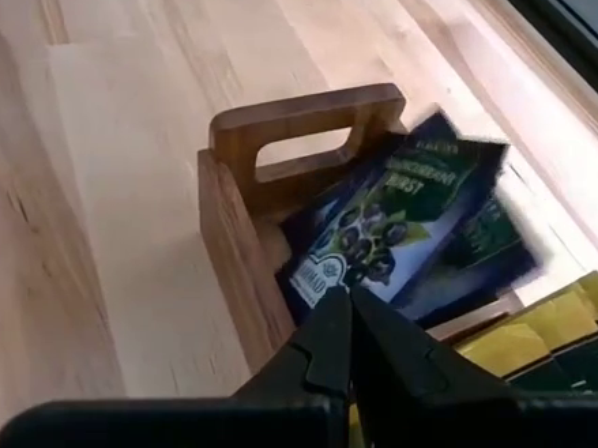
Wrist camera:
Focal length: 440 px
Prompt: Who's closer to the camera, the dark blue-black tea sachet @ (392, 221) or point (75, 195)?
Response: The closer one is the dark blue-black tea sachet @ (392, 221).

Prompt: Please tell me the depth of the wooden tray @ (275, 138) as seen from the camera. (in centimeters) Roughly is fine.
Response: It's about 14 cm away.

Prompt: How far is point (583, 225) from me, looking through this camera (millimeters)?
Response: Roughly 225 mm.

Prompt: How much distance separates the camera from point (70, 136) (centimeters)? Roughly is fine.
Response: I'd estimate 20 cm.

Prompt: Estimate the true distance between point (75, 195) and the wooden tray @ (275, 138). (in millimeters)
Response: I get 95 mm.

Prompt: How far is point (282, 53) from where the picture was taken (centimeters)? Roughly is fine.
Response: I'd estimate 25 cm.

